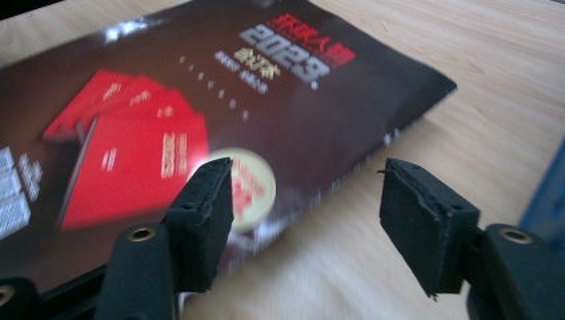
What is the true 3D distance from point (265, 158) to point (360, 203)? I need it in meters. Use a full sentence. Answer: The actual distance between point (265, 158) and point (360, 203) is close to 0.068 m.
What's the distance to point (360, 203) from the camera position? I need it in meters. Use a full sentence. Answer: The camera depth at point (360, 203) is 0.178 m.
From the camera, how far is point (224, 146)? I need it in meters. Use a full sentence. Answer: The estimated depth of point (224, 146) from the camera is 0.158 m.
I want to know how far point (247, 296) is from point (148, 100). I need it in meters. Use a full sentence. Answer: The distance from point (247, 296) to point (148, 100) is 0.130 m.
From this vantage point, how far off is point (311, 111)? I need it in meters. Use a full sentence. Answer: The range from the camera to point (311, 111) is 0.173 m.
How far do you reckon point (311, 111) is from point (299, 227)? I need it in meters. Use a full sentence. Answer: The distance separating point (311, 111) and point (299, 227) is roughly 0.069 m.
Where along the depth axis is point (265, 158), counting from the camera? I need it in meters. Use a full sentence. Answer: Point (265, 158) is at a depth of 0.153 m.
